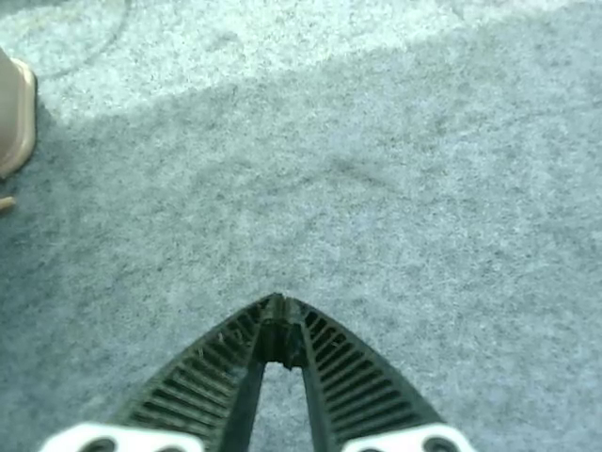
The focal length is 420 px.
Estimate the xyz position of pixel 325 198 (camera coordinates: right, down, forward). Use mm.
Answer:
(6, -12, 182)

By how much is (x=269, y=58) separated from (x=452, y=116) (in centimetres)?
9.6

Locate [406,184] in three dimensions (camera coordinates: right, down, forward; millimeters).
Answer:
(41, -19, 184)

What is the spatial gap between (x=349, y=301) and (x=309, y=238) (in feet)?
0.101

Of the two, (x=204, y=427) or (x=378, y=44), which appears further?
(x=378, y=44)

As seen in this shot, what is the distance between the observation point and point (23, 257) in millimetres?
174

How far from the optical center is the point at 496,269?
16.7 centimetres

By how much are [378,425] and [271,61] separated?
18.5cm

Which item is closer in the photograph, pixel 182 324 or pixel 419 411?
pixel 419 411

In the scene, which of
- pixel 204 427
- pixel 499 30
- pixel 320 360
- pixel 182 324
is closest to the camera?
pixel 204 427

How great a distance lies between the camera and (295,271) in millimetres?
169

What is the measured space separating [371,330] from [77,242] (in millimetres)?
125

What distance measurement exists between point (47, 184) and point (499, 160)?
0.201 meters

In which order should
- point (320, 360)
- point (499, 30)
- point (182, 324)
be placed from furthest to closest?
point (499, 30), point (182, 324), point (320, 360)

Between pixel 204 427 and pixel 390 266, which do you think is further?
pixel 390 266

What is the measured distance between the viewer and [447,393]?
14.9 centimetres

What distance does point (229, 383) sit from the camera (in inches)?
3.64

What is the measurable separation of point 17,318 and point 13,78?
0.379ft

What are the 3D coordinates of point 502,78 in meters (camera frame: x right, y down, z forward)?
(0.093, -0.072, 0.207)

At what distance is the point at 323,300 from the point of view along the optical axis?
0.164 meters

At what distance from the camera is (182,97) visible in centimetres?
20.9

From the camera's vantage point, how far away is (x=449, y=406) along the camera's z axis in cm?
14.7

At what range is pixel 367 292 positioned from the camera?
16.5 cm
